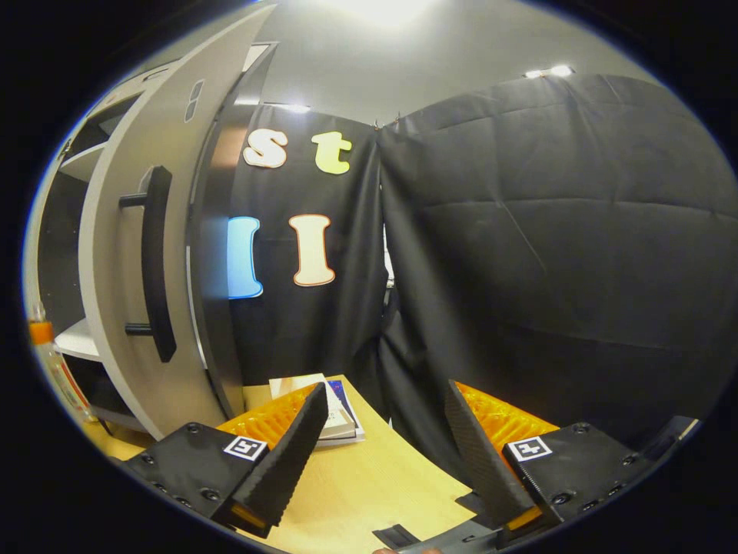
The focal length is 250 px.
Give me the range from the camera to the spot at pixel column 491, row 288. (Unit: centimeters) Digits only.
58.4
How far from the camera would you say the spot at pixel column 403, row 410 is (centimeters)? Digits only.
86.4
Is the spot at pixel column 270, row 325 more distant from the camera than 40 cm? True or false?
true
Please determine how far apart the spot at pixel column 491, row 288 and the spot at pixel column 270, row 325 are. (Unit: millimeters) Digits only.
752
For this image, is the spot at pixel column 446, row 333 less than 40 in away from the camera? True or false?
true
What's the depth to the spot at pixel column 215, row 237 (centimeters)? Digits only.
38.6
